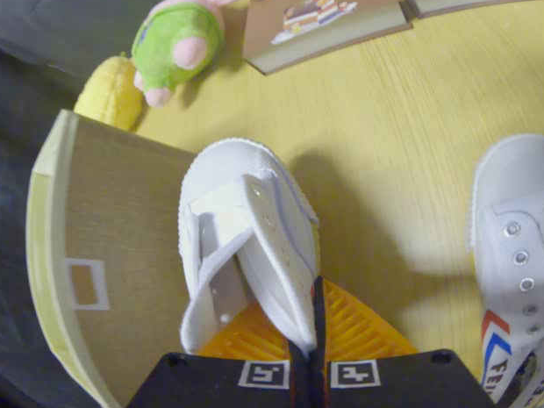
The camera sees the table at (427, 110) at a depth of 184 mm.
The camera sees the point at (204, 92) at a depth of 345 mm.
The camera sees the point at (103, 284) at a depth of 167 mm.
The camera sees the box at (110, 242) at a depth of 180 mm.
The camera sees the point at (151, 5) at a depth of 500 mm.
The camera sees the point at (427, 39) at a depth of 182 mm.
